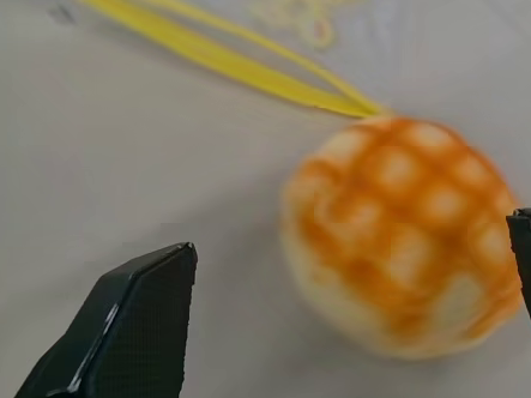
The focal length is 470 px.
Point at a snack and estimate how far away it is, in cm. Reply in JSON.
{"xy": [403, 235], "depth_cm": 14.1}
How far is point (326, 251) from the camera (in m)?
0.144
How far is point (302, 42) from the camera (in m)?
0.217
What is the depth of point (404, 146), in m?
0.156
